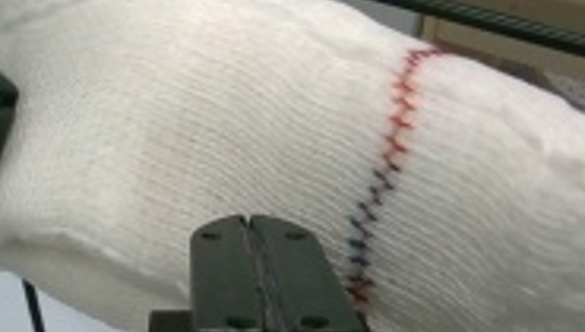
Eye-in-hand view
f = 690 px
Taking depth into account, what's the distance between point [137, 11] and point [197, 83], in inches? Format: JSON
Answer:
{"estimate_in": 0.9}
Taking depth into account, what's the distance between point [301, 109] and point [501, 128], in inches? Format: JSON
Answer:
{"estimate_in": 1.5}
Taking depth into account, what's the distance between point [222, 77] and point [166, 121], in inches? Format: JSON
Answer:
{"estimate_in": 0.6}
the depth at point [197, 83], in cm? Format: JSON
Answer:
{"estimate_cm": 14.9}
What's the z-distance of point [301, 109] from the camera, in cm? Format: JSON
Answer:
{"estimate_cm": 14.5}
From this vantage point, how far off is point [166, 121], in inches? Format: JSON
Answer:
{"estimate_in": 5.8}
